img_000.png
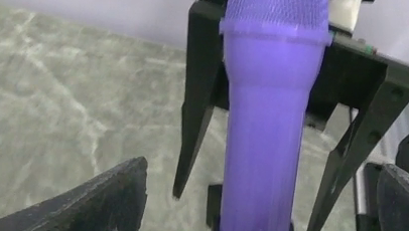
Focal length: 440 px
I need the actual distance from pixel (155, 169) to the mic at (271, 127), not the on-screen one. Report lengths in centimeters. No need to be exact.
35 cm
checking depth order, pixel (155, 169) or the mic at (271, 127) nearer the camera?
the mic at (271, 127)
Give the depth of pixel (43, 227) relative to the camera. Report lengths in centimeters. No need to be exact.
9 cm
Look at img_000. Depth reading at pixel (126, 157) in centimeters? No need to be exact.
53 cm
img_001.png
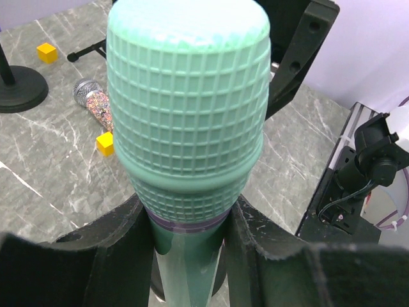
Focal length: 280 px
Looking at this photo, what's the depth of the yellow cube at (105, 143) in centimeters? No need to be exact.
44 cm
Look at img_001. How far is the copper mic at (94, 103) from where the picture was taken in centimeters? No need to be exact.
46 cm
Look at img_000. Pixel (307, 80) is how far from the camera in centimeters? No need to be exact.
18 cm
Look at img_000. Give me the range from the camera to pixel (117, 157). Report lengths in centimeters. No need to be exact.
53 cm
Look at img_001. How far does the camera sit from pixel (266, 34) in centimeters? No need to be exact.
6 cm
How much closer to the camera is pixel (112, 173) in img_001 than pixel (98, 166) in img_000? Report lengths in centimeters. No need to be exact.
8 cm
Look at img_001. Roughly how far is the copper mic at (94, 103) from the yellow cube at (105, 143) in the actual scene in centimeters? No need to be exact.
8 cm
